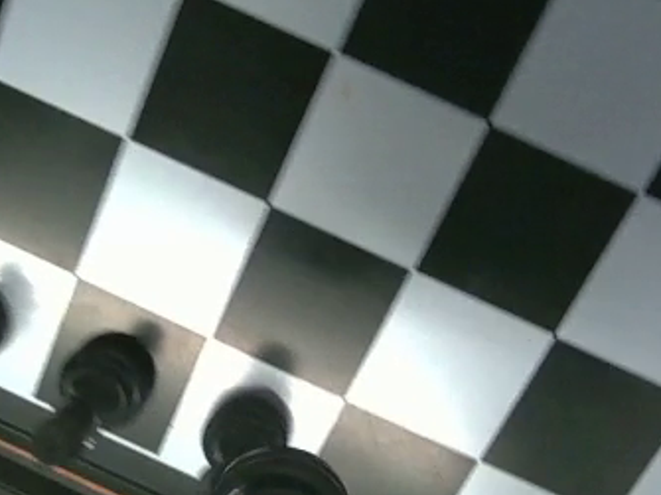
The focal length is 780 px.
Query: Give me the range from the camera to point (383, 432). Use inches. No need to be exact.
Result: Depth: 6 inches.
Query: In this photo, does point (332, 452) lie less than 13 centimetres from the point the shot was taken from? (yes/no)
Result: No.
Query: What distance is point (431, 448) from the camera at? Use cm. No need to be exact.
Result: Around 17 centimetres.
